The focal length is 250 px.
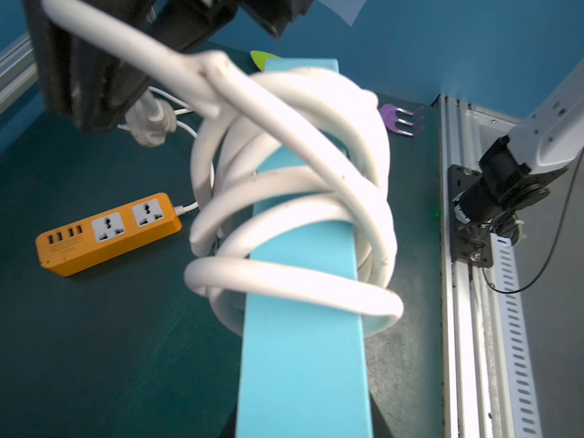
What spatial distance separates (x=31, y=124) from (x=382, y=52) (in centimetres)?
63.7

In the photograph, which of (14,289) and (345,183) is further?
(14,289)

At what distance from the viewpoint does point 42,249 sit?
301mm

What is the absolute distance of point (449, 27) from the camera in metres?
0.481

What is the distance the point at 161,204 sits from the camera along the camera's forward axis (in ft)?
1.123

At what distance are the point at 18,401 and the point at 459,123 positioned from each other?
798 millimetres

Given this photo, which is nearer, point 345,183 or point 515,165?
point 345,183

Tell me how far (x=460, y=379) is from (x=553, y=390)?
0.486 feet

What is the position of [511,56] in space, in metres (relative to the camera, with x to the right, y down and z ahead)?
(0.436, -0.301, 0.488)

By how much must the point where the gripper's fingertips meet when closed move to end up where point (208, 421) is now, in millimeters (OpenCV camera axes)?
(-99, 159, 178)

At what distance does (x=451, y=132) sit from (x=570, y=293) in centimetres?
34.0

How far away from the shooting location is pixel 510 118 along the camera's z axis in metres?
0.561

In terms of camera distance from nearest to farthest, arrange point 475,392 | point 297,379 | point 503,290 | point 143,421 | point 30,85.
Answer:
point 297,379, point 143,421, point 475,392, point 503,290, point 30,85

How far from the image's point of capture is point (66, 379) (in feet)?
0.901

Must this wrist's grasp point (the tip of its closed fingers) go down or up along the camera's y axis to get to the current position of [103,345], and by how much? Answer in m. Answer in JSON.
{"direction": "down", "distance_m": 0.084}

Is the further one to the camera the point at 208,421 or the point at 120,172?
the point at 120,172

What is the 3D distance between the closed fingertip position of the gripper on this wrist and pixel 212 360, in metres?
0.252

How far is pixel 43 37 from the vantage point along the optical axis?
7.4 cm

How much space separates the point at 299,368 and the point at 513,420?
0.426m

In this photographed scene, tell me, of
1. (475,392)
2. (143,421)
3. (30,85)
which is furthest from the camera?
(30,85)

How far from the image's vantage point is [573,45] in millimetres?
455

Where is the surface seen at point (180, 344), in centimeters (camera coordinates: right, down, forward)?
(-13.8, 14.5, 30.1)

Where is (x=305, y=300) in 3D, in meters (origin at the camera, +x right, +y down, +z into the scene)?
(0.004, 0.021, 0.064)

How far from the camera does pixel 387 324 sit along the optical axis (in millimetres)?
78

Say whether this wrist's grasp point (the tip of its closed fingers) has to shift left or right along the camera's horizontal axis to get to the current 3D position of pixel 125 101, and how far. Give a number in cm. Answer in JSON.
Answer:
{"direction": "left", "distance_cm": 5.8}

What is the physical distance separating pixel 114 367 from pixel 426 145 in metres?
0.607

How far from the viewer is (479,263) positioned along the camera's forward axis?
1.243ft
